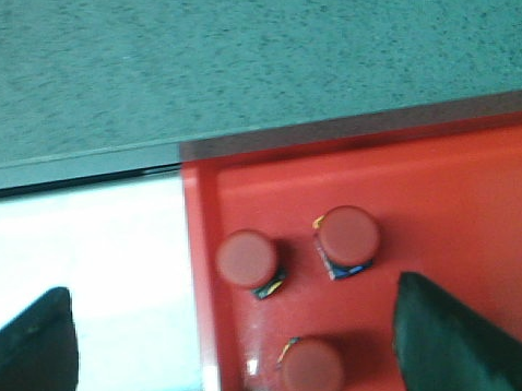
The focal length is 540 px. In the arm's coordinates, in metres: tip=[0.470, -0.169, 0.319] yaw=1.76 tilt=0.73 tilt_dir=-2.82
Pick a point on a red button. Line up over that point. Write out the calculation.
Red button: at (248, 256)
Where the gripper would land: (285, 357)
Error right in the picture ≈ -0.018 m
Error up in the picture ≈ 0.058 m
Picture right, in the arm's axes = (cos(yaw), sin(yaw)) = (cos(1.76), sin(1.76)) = (-0.188, 0.982)
Picture up, in the arm's axes = (-sin(yaw), cos(yaw)) = (-0.982, -0.188)
Move = error right × picture right + error up × picture up = -0.018 × (-0.188, 0.982) + 0.058 × (-0.982, -0.188) = (-0.054, -0.029) m
Target = tip + move = (0.470, -0.169) + (-0.054, -0.029) = (0.416, -0.198) m
Length of the move = √((-0.054)² + (-0.029)²) = 0.061 m
Lined up to begin with (within 0.02 m)? 0.061 ≥ 0.02, so no
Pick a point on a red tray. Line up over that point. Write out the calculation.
Red tray: at (476, 209)
Where the gripper would land: (285, 357)
Error right in the picture ≈ 0.141 m
Error up in the picture ≈ 0.101 m
Picture right, in the arm's axes = (cos(yaw), sin(yaw)) = (cos(1.76), sin(1.76)) = (-0.188, 0.982)
Picture up, in the arm's axes = (-sin(yaw), cos(yaw)) = (-0.982, -0.188)
Move = error right × picture right + error up × picture up = 0.141 × (-0.188, 0.982) + 0.101 × (-0.982, -0.188) = (-0.126, 0.119) m
Target = tip + move = (0.470, -0.169) + (-0.126, 0.119) = (0.344, -0.050) m
Length of the move = √((-0.126)² + 0.119²) = 0.173 m
Lined up to begin with (within 0.02 m)? 0.173 ≥ 0.02, so no
